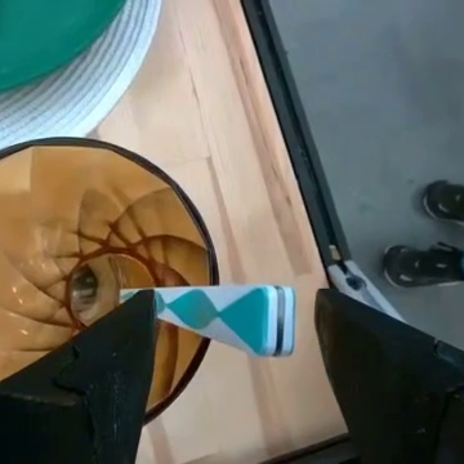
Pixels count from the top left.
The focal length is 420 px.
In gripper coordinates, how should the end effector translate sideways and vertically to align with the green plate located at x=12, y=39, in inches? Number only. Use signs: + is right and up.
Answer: -5, 3
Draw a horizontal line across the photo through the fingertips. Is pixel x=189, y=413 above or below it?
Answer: below
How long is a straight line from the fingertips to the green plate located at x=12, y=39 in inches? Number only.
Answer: 11
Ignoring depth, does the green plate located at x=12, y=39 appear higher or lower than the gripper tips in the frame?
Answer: higher
